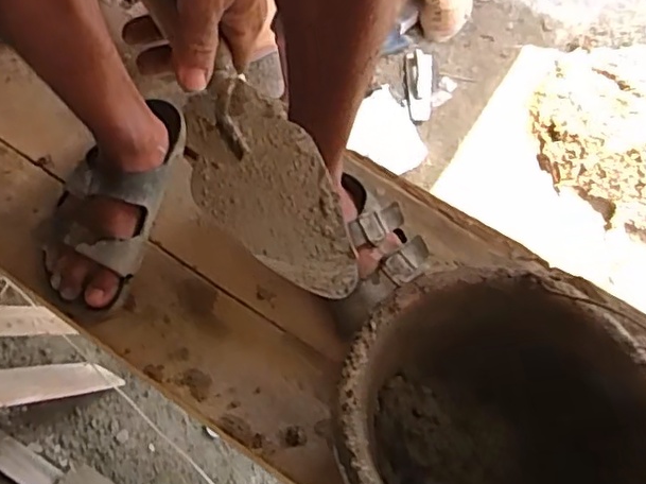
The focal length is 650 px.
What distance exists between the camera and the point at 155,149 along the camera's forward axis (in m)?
0.72

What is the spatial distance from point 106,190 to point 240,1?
37.2cm

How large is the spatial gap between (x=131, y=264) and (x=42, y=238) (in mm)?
104

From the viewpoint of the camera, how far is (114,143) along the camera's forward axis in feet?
2.18

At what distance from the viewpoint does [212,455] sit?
2.52 meters

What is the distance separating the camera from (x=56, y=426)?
2.52m

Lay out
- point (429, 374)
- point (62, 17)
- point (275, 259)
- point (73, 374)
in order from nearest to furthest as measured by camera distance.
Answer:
1. point (275, 259)
2. point (62, 17)
3. point (429, 374)
4. point (73, 374)

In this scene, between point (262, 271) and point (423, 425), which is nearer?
point (423, 425)

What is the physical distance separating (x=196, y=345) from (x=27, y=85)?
41.0 centimetres

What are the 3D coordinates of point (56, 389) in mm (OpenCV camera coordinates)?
(-926, 512, 2255)

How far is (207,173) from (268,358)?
0.29 meters

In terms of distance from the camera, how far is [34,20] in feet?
1.64

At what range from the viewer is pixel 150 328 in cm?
67.7

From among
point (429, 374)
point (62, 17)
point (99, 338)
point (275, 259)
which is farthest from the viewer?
point (99, 338)

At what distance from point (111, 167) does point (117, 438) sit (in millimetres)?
2103

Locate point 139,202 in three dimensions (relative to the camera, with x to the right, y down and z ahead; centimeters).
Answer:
(-19.3, -4.1, 68.6)

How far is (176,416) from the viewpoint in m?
2.58

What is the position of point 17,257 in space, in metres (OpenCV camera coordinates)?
(-0.340, 0.018, 0.727)

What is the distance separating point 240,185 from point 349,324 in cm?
27.5

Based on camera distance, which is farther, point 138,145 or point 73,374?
point 73,374

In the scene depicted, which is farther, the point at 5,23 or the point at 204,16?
the point at 5,23

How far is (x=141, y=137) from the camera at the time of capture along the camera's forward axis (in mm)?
685

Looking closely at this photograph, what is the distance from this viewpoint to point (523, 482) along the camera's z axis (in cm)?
55.3
